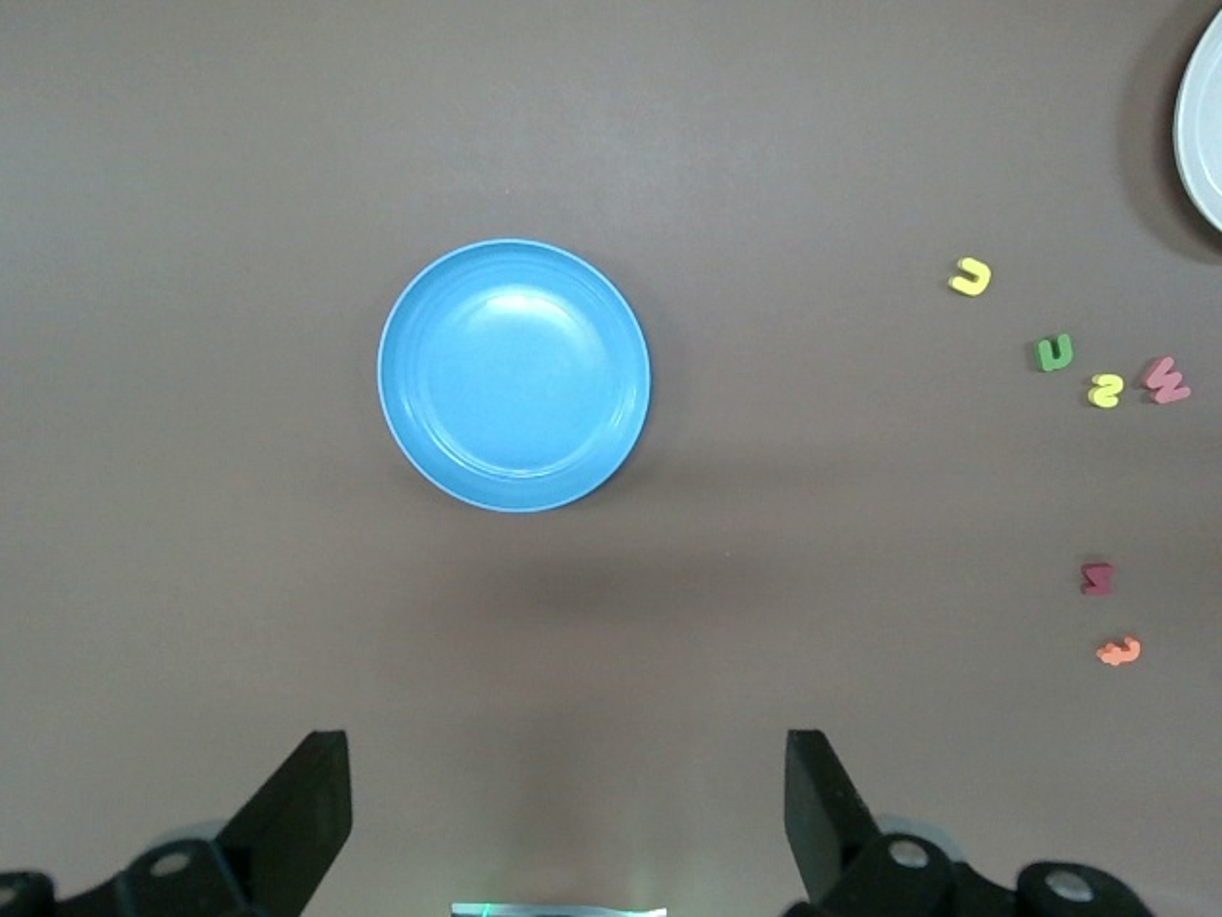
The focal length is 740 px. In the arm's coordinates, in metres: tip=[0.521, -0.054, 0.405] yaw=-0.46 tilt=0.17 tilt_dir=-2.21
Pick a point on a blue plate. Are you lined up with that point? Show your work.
Blue plate: at (510, 358)
Where the gripper would land: (617, 416)
Error right in the image ≈ -0.079 m
Error up in the image ≈ 0.044 m
Image right, in the arm's axes = (cos(yaw), sin(yaw)) = (cos(-0.46), sin(-0.46)) = (0.896, -0.444)
Image up, in the arm's axes = (-sin(yaw), cos(yaw)) = (0.444, 0.896)
Move = error right · image right + error up · image up = -0.079 · (0.896, -0.444) + 0.044 · (0.444, 0.896) = (-0.051, 0.075) m
Goal = tip + move = (0.521, -0.054) + (-0.051, 0.075) = (0.470, 0.021) m
Distance to move = √((-0.051)² + 0.075²) = 0.091 m
Lined up (within 0.02 m)? 0.091 ≥ 0.02, so no
